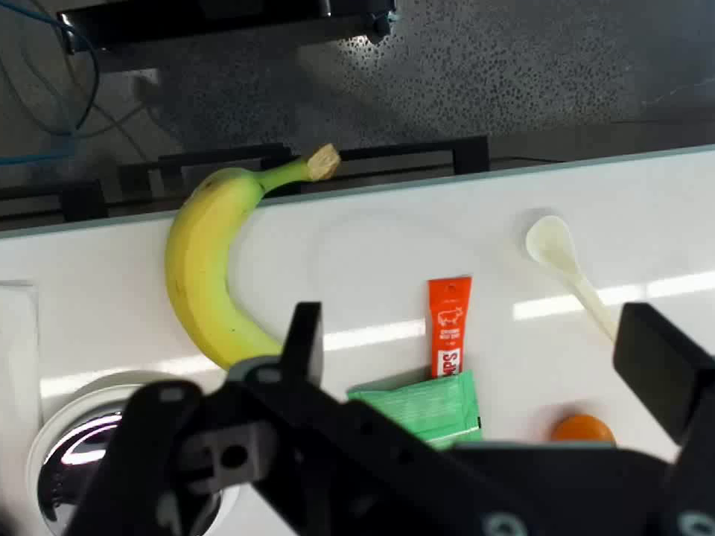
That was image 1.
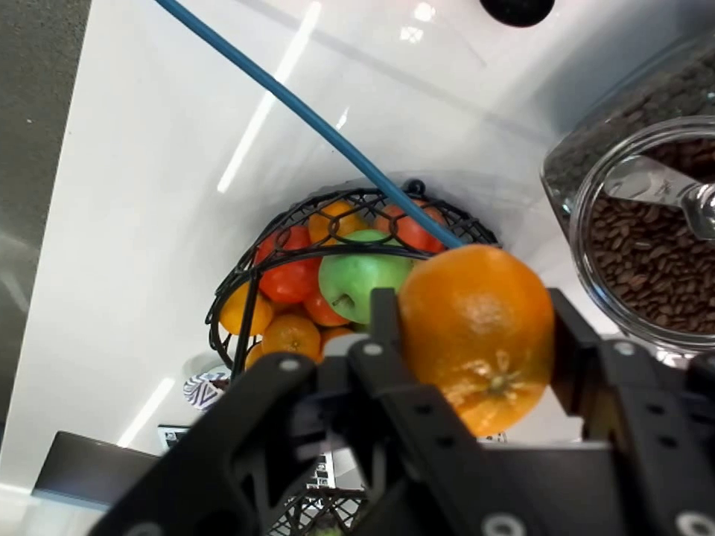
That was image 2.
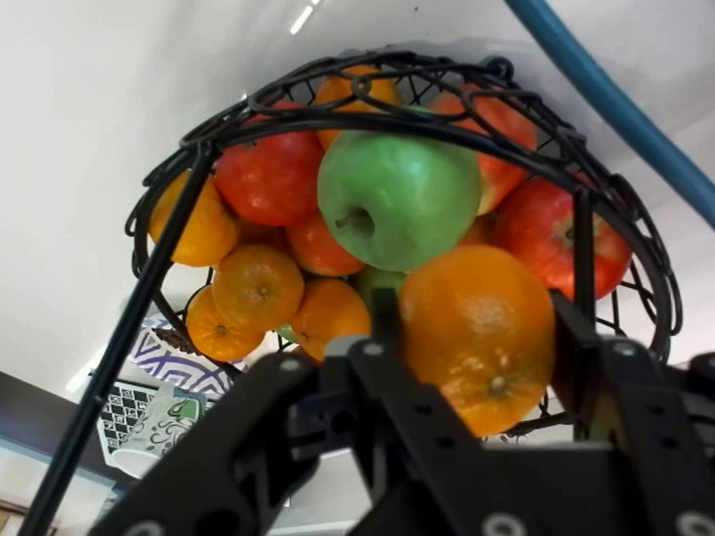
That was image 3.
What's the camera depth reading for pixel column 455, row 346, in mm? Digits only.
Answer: 140
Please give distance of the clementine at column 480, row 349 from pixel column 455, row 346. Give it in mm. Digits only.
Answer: 6
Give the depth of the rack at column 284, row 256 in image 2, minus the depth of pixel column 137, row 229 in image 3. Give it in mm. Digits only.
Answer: 114
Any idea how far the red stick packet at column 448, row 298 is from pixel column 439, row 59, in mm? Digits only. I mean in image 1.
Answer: 944
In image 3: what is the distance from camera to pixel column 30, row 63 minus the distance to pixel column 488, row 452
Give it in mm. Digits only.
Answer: 274
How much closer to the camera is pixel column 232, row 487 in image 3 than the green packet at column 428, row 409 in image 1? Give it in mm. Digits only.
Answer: 340
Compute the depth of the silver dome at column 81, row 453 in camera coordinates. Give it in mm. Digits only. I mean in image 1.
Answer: 387
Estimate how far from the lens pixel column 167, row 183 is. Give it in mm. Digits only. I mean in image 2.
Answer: 503
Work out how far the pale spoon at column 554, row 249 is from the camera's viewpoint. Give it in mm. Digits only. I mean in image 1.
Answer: 432
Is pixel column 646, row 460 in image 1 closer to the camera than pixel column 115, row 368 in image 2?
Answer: Yes
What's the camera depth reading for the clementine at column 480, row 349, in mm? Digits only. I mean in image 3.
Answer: 139
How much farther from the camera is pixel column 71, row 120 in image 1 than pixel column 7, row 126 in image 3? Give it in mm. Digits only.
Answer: 727
